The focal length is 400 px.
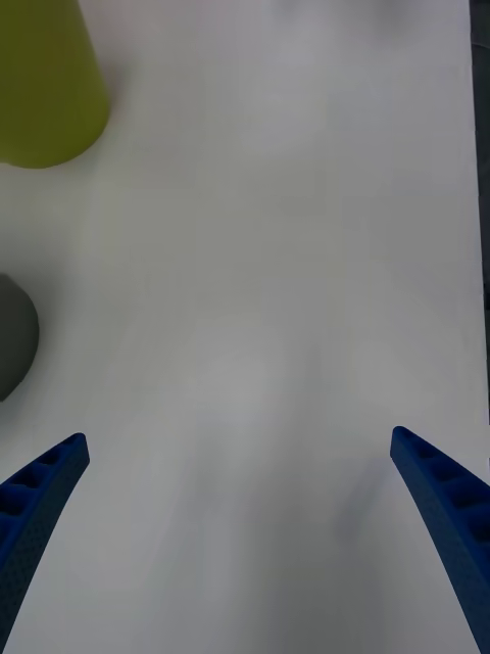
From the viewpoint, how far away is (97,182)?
0.453 m

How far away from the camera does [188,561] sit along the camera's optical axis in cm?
33.4

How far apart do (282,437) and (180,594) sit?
152mm

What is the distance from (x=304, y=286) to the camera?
0.405 meters

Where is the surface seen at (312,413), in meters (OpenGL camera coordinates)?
(0.064, -0.077, -0.368)

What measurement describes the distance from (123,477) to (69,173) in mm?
341

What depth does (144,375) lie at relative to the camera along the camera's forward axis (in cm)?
38.3

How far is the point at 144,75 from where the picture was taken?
50.0 cm

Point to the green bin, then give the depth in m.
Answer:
[46, 82], 0.377 m

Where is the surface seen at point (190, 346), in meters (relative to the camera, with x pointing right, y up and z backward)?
(-0.052, -0.017, -0.390)

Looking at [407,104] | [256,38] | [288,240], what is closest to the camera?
[288,240]

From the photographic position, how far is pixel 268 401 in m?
0.372

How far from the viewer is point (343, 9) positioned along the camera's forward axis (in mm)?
521

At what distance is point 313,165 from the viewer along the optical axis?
0.450 m

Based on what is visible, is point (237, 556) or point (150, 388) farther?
point (150, 388)

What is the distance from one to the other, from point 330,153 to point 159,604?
1.555 feet

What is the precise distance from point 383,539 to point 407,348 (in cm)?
16.9

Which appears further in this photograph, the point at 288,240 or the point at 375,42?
the point at 375,42
